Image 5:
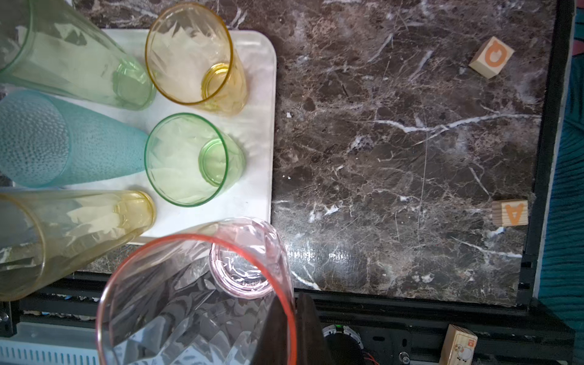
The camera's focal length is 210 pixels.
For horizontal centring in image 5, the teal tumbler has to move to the right.
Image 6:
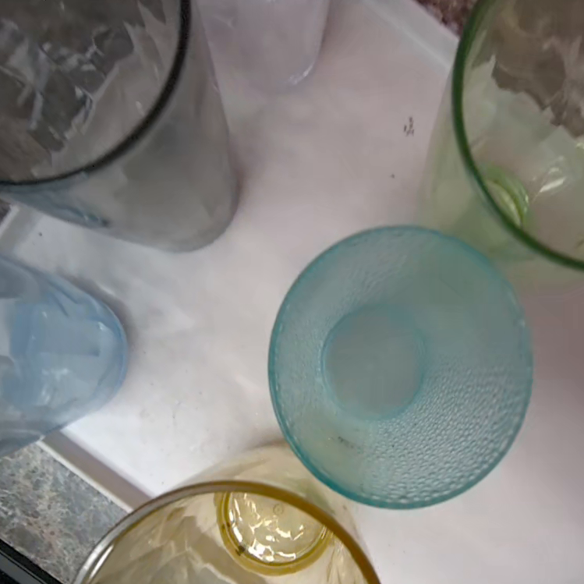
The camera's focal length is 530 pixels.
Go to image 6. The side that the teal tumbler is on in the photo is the right.
